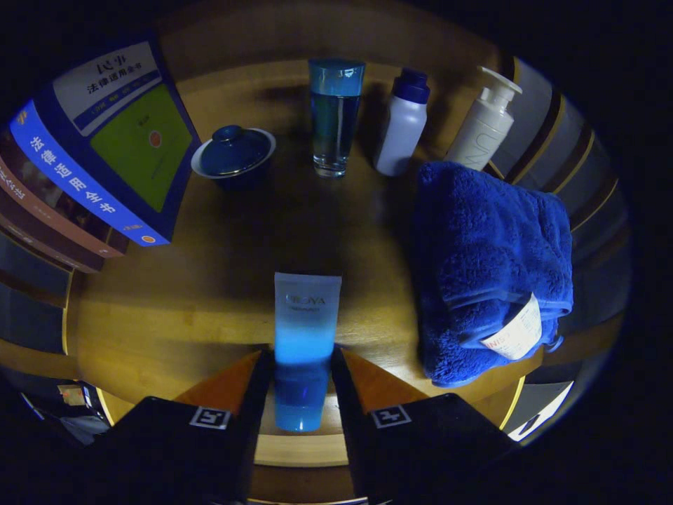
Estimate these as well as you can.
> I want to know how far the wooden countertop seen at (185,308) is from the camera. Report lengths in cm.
14.6
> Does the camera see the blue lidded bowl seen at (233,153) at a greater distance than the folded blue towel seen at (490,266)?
Yes
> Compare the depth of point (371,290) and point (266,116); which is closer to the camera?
point (371,290)
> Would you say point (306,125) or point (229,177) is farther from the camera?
point (306,125)
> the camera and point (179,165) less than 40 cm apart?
Yes
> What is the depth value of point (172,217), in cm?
17.4
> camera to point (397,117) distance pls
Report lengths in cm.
14.6
